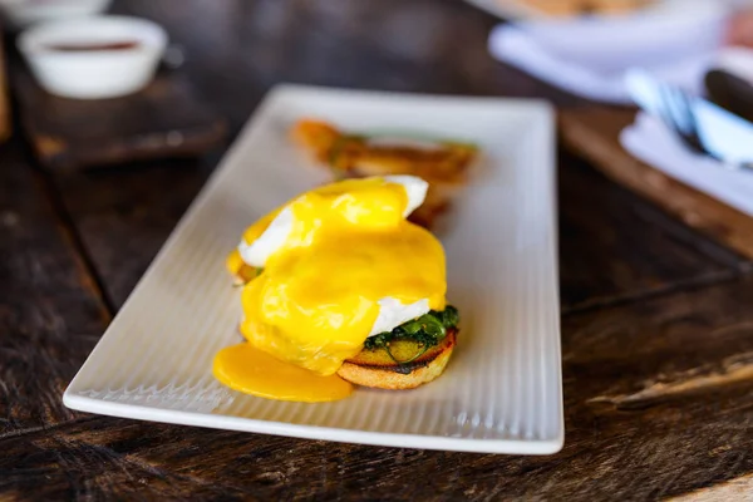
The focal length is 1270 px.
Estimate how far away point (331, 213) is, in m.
0.518
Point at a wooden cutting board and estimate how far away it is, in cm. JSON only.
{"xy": [117, 122], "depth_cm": 71.3}
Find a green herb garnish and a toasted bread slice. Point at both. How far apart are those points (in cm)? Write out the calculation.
Green herb garnish: pixel (417, 333), depth ≈ 50.3 cm
Toasted bread slice: pixel (395, 372), depth ≈ 49.5 cm
Difference in the image plane ≈ 1.7 cm
Depth difference = 50.3 − 49.5 = 0.8 cm
Total distance = √(difference in the image plane² + depth difference²) = √(1.7² + 0.8²) = 1.9 cm
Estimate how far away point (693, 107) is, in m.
0.656
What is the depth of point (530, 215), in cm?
63.4
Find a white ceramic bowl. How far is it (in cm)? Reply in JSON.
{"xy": [93, 62], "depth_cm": 72.2}
